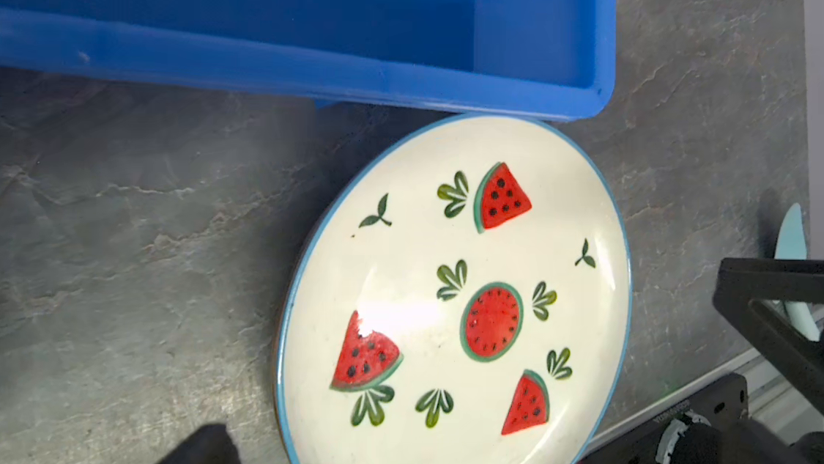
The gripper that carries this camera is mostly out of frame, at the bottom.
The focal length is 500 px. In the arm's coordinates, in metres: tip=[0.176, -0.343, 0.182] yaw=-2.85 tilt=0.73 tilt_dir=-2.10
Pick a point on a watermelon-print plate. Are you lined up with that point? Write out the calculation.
Watermelon-print plate: pixel (456, 311)
Where the gripper would land if lowered vertically: (290, 309)
Offset right in the picture: about 0.087 m
Offset up in the picture: about -0.016 m
Picture right, in the arm's axes = (cos(yaw), sin(yaw)) = (cos(-2.85), sin(-2.85)) = (-0.958, -0.287)
Picture up, in the arm's axes = (-sin(yaw), cos(yaw)) = (0.287, -0.958)
Move = offset right * picture right + offset up * picture up = 0.087 * (-0.958, -0.287) + (-0.016) * (0.287, -0.958) = (-0.088, -0.010) m
Goal = tip + move = (0.176, -0.343) + (-0.088, -0.010) = (0.088, -0.353) m
Distance to move = sqrt((-0.088)^2 + (-0.010)^2) = 0.089 m
Lined up (within 0.02 m)? 0.089 >= 0.02, so no
